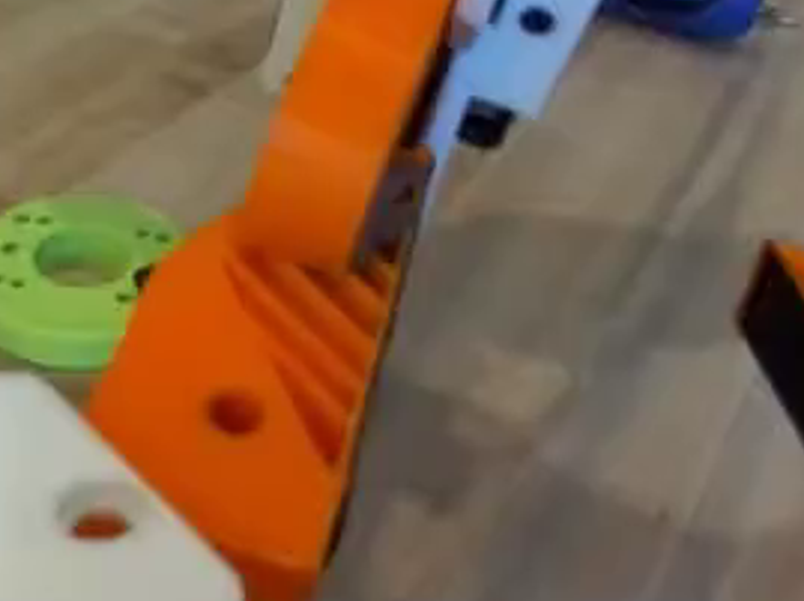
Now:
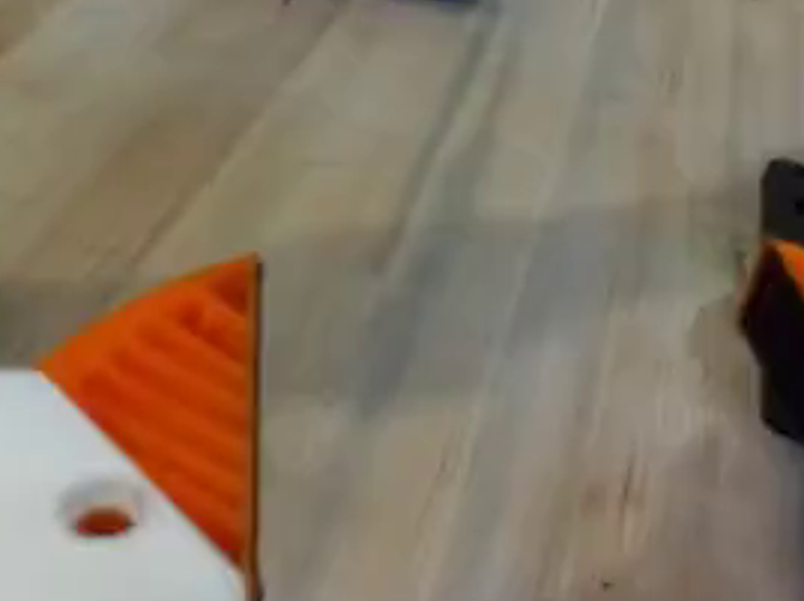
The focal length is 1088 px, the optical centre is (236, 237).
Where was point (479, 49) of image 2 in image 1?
[737, 97]
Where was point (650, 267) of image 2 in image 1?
out of view
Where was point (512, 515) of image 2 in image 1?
[733, 571]
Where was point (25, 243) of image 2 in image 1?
hidden
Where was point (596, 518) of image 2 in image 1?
out of view
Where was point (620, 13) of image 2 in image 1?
out of view
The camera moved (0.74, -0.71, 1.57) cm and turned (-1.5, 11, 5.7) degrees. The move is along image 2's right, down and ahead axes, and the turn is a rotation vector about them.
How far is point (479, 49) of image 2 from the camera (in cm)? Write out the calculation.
Match in image 1: (737, 97)
Lens distortion: small
Corrected for the turn = (737, 97) rotated by (1.5, -11, -5.7) degrees = (487, 42)
Shift in x = 487 - 479 = 8 px, too small to triangulate
Depth by eye ~ 63.1 cm
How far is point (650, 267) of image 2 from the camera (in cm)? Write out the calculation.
Match in image 1: out of view, so can't triangulate
Depth by eye ~ 48.1 cm
